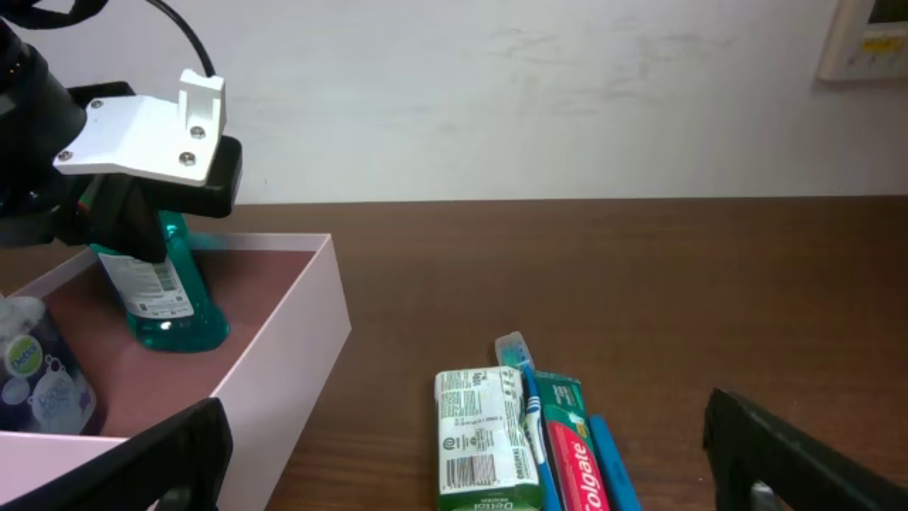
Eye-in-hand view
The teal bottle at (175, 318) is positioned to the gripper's left.
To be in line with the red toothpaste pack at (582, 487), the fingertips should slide sixty-nine millimetres to the right.
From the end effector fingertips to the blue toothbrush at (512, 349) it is two hundred fifty-seven millimetres.
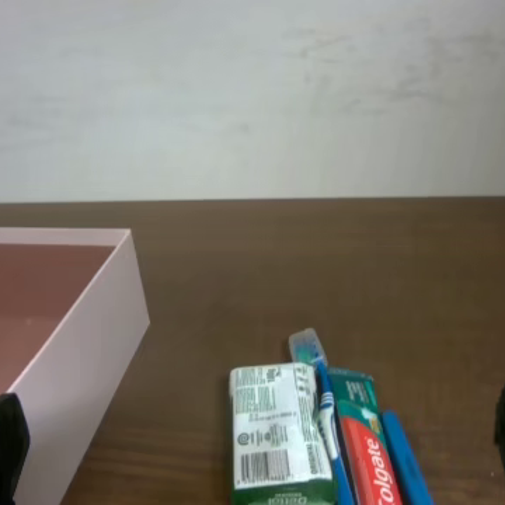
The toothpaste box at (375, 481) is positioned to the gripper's right.
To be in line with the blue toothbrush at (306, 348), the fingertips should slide forty-six millimetres to the right.
